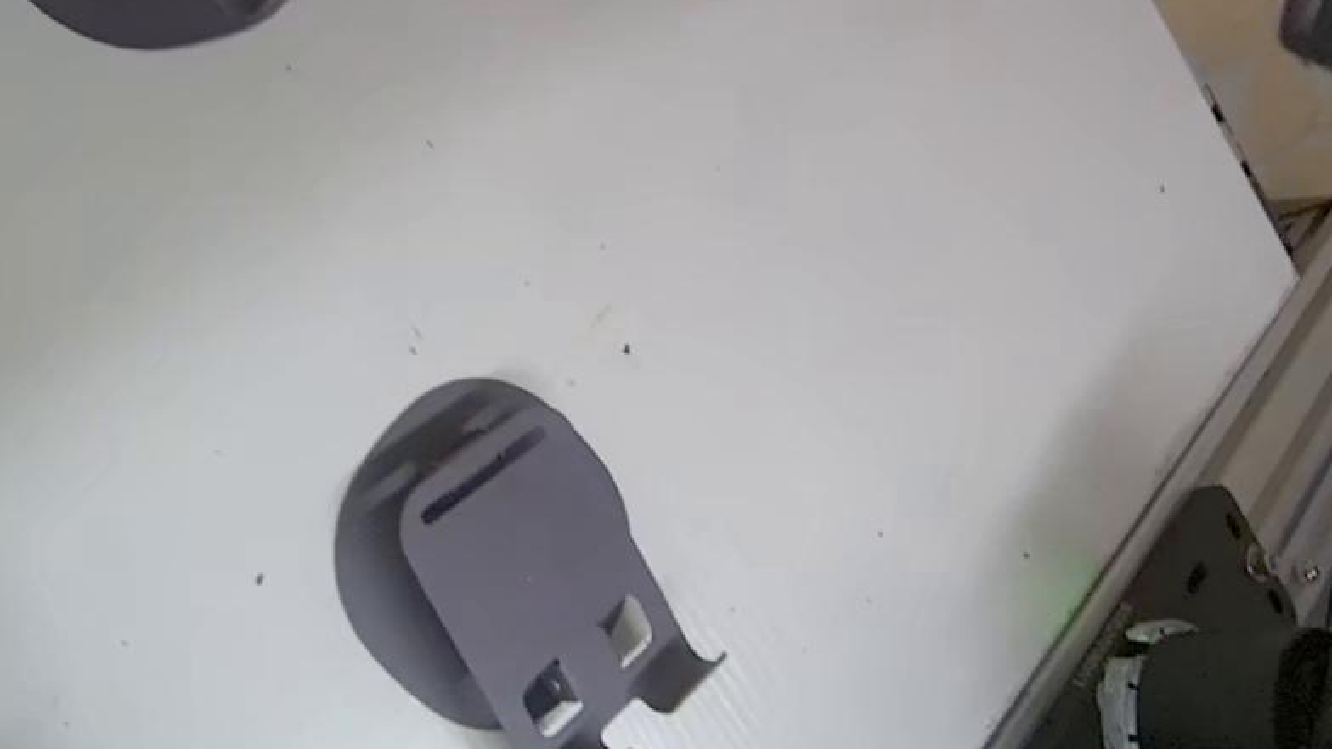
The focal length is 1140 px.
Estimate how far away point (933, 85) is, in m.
0.427
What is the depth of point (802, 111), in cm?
39.2
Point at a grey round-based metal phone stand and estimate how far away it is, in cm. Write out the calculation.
Position in the image: (496, 590)
Edge pixels: (376, 446), (631, 700)
Span in pixels = √((631 - 376)² + (700 - 446)²) = 360 px
True span ≈ 9.1 cm
Depth = focal length × true span / span in pixels = 1140 × 9.1 / 360 = 28.8 cm
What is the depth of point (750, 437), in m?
0.355
